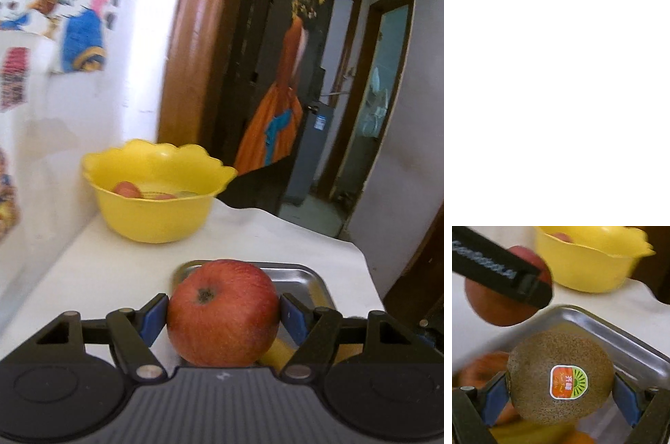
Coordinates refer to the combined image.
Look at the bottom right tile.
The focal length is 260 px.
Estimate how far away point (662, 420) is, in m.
0.070
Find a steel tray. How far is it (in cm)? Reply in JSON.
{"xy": [627, 339], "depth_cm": 33.3}
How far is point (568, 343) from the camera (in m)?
0.126
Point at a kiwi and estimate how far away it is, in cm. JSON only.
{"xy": [558, 381], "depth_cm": 11.8}
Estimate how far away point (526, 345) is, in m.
0.128
